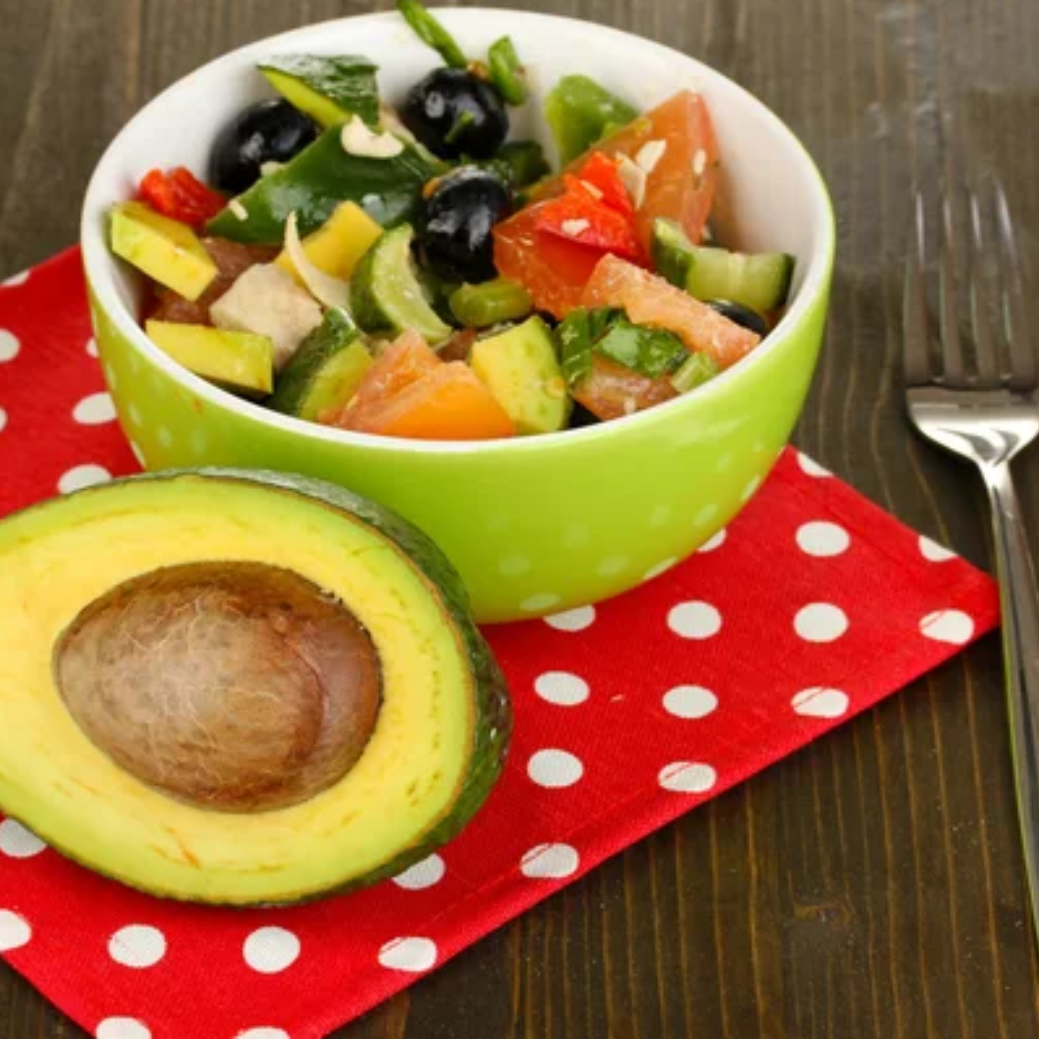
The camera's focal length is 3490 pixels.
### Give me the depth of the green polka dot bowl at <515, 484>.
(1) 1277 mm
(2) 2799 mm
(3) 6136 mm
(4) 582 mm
(4) 582 mm

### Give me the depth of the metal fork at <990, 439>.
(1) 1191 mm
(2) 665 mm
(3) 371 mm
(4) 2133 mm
(2) 665 mm

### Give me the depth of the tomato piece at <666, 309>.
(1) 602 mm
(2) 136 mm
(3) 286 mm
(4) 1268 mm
(1) 602 mm

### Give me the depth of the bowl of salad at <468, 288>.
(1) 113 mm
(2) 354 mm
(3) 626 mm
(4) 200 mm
(3) 626 mm

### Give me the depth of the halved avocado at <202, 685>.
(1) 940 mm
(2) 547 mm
(2) 547 mm

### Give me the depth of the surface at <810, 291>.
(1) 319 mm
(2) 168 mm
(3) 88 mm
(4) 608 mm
(4) 608 mm

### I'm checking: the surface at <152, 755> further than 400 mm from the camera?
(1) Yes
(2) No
(1) Yes

